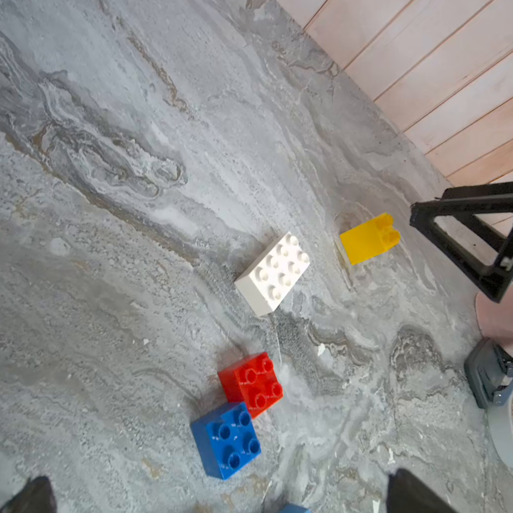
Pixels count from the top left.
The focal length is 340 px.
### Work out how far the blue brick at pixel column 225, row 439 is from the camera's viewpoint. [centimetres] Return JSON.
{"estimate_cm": 19.1}

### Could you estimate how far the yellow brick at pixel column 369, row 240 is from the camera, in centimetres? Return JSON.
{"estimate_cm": 31.7}

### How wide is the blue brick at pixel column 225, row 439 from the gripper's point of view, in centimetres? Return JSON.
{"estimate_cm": 3.6}

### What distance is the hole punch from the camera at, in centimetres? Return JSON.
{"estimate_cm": 42.8}

